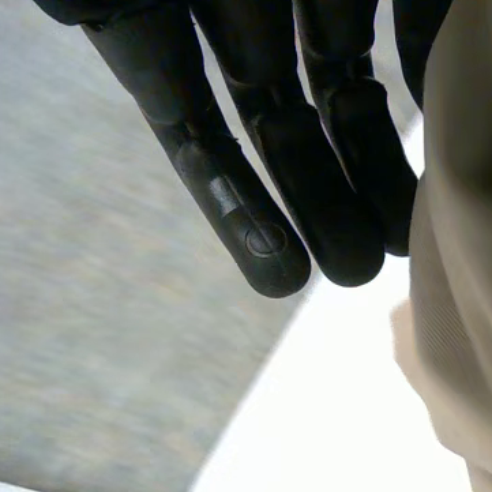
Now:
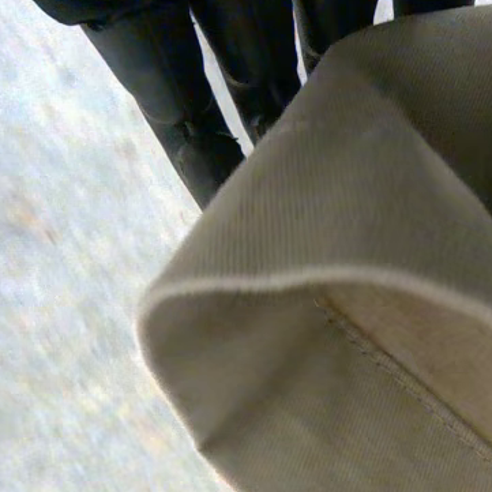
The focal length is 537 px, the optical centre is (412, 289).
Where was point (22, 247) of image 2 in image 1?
out of view
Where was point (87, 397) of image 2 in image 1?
[87, 267]
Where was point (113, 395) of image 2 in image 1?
[111, 261]
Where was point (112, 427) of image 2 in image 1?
[122, 289]
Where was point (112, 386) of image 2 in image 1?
[106, 252]
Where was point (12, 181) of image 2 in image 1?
out of view
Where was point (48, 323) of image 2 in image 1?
[14, 205]
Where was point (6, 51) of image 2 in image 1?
out of view
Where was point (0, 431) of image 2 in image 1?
[21, 316]
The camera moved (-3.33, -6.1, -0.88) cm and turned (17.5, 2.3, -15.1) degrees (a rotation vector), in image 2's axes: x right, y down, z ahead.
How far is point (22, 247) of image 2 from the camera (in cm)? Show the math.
Same point in image 1: out of view, so can't triangulate
Estimated depth ≈ 51.5 cm
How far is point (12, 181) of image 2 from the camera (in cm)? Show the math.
Same point in image 1: out of view, so can't triangulate
Estimated depth ≈ 50.7 cm
